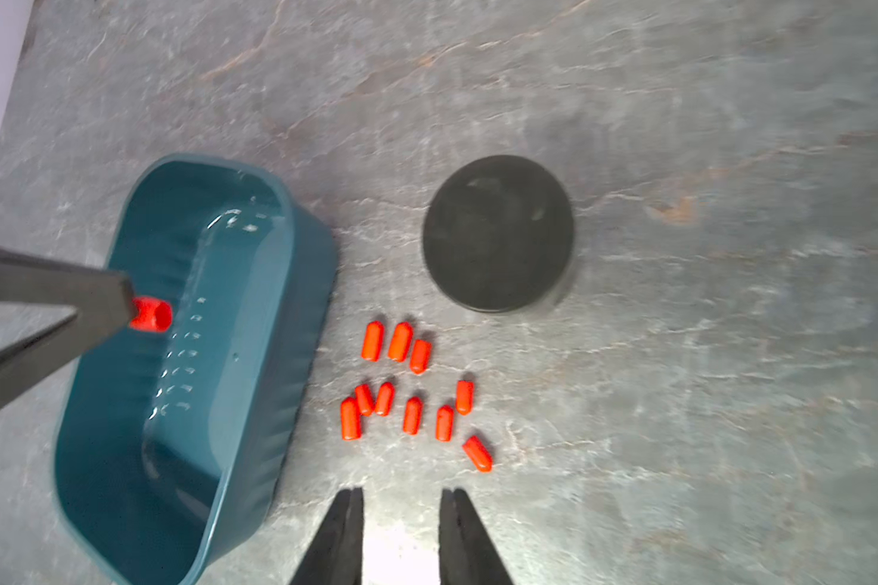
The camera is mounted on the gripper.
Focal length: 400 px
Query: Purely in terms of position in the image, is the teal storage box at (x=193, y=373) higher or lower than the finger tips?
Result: Higher
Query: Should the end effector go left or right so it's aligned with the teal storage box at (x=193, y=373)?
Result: left
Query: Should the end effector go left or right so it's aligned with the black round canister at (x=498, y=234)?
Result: right
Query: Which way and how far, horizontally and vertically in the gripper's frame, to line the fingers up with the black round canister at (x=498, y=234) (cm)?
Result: right 4.4 and up 2.8
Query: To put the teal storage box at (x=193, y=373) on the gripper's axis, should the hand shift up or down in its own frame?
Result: down
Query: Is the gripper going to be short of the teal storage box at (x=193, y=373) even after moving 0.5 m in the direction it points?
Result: No
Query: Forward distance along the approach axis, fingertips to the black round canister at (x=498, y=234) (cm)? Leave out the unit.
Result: 10.8
